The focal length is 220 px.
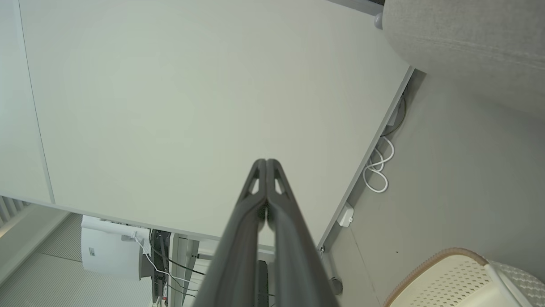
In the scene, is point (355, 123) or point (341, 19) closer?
point (341, 19)

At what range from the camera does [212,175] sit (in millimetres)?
842

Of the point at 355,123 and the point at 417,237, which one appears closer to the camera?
the point at 417,237

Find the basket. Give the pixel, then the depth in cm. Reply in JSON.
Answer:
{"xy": [454, 281], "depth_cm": 41.1}

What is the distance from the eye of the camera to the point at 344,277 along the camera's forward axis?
919 millimetres

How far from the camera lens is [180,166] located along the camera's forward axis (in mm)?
817

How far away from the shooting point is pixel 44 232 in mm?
2237

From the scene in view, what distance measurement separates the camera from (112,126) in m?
0.732

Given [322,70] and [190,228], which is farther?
[190,228]

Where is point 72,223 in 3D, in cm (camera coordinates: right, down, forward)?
(-230.5, 80.9, 238.7)

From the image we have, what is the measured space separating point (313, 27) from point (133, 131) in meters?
0.671

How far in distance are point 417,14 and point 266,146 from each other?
57.6cm

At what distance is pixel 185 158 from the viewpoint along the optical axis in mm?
801

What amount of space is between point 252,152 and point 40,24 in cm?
72.5

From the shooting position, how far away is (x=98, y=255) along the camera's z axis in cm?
134.3

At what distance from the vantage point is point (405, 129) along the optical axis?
0.766m

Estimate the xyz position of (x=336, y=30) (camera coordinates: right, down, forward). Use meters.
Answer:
(0.184, -0.354, 0.631)

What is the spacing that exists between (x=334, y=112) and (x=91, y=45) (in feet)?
2.520
